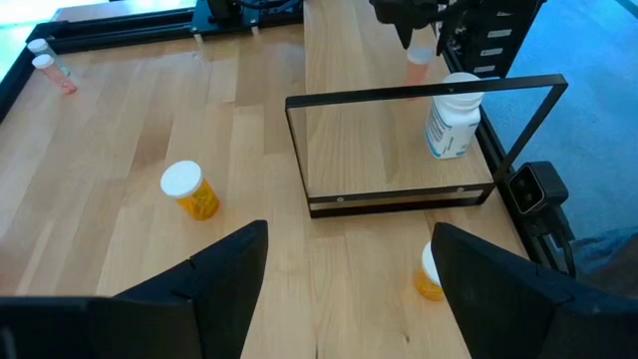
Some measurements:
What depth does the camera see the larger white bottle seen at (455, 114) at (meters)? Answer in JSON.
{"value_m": 0.31}
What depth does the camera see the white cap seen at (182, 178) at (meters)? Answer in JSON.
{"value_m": 0.35}
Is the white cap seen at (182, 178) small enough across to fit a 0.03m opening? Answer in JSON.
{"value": false}
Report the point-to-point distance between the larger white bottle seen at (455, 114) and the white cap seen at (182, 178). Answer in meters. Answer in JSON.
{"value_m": 0.29}
